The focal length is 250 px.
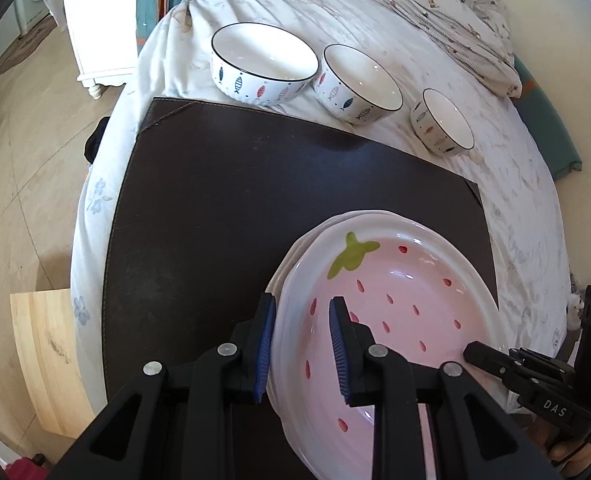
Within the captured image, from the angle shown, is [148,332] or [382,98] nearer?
[148,332]

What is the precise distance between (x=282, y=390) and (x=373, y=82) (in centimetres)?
35.4

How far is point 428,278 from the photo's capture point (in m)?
0.187

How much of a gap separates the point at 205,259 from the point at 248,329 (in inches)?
3.86

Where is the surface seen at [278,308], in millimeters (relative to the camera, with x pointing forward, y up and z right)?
(112, -32, -8)

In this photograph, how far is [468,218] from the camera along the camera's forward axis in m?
0.311

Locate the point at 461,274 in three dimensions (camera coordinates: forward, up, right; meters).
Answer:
(0.183, -0.030, 0.145)

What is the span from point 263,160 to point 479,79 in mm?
992

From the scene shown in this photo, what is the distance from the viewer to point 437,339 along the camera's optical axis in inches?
6.77

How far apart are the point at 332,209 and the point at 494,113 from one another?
78.3cm

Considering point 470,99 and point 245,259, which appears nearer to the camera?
point 245,259

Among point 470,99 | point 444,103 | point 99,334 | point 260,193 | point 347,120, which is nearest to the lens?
point 99,334

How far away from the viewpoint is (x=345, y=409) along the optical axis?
0.119m

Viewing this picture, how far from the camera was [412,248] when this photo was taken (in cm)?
18.1

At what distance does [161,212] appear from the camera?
174mm

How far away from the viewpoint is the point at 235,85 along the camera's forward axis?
0.194 m

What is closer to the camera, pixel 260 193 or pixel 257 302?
pixel 257 302

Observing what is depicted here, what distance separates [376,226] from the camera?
167mm

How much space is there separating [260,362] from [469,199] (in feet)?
1.304

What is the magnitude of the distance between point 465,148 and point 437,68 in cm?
35.6

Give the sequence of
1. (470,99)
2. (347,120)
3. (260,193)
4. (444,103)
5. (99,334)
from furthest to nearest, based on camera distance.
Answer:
(470,99)
(444,103)
(347,120)
(260,193)
(99,334)

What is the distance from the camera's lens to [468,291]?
0.179 m

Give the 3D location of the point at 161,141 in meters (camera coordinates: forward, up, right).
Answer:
(0.187, 0.087, -0.119)
